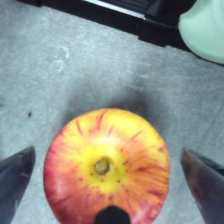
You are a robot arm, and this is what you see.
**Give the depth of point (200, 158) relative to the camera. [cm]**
11.7 cm.

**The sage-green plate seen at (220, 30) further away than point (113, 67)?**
No.

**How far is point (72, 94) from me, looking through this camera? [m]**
0.169 m.

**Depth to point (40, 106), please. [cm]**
16.8 cm.

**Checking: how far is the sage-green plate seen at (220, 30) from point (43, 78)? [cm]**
12.9 cm.

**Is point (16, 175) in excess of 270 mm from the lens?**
No.

